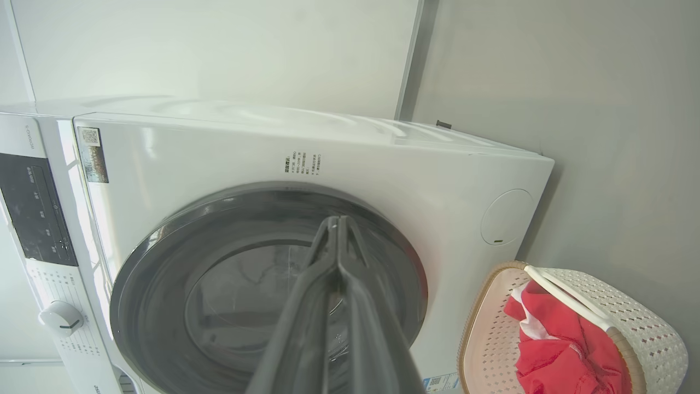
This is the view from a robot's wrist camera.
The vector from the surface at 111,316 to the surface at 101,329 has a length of 0.117 m.
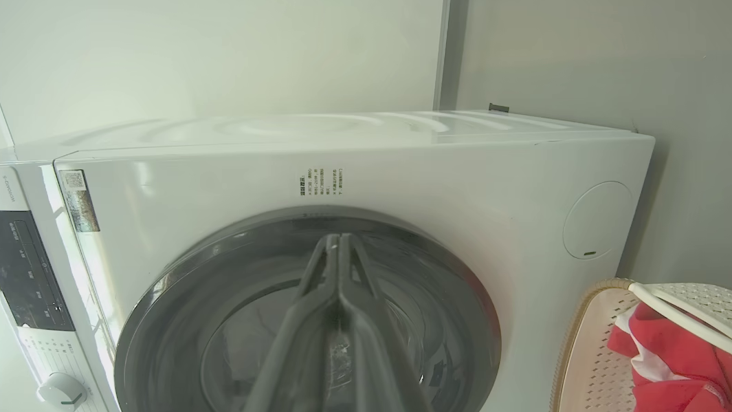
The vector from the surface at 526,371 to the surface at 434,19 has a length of 0.887 m.
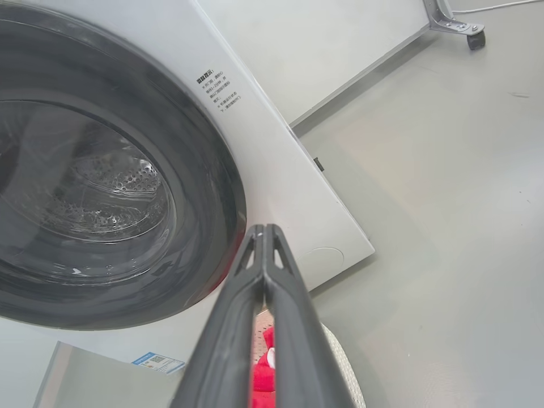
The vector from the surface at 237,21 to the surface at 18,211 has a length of 0.770 m.
